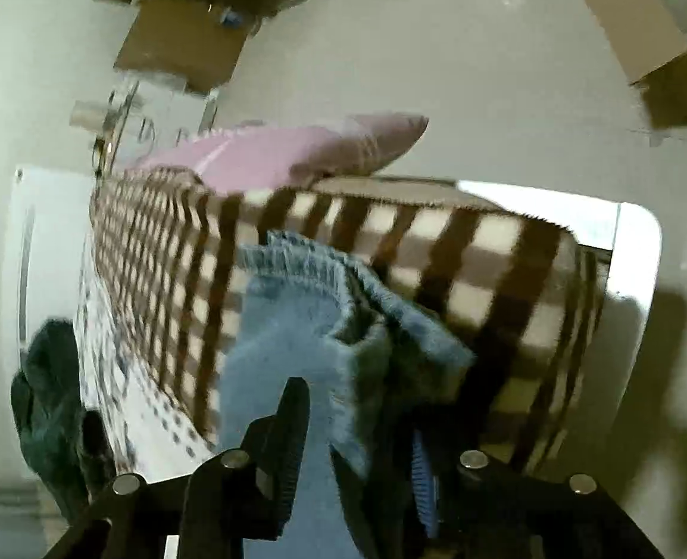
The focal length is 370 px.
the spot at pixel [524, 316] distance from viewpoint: 0.126 meters.
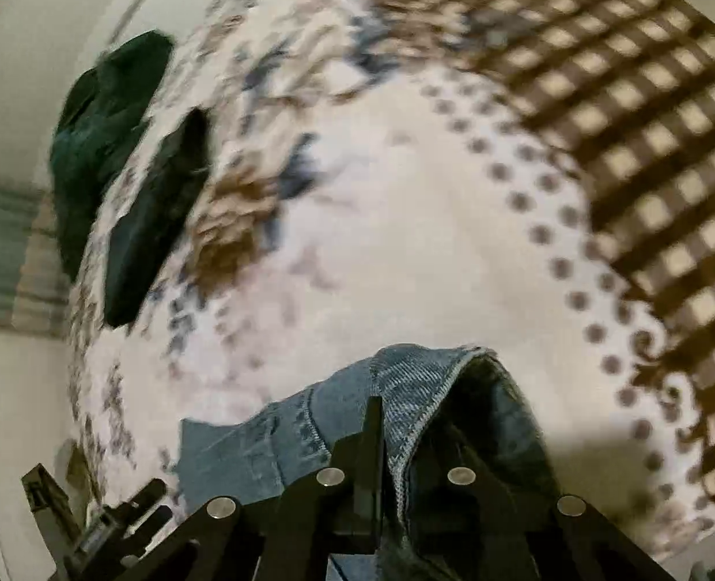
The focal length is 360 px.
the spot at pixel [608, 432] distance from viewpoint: 0.147 meters.
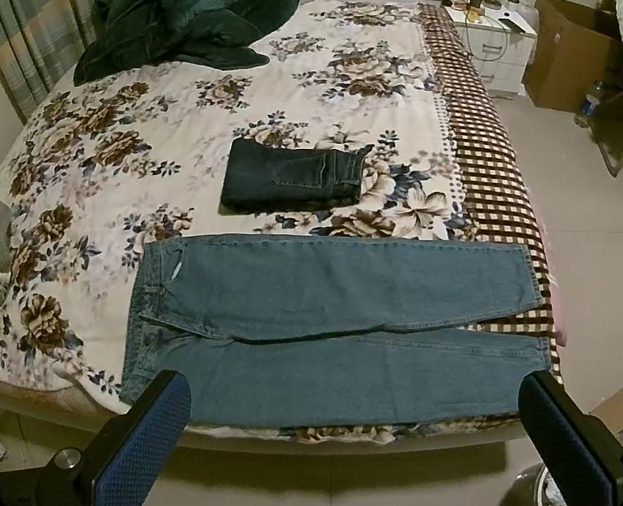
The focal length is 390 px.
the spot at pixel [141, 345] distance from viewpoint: 0.922 meters.
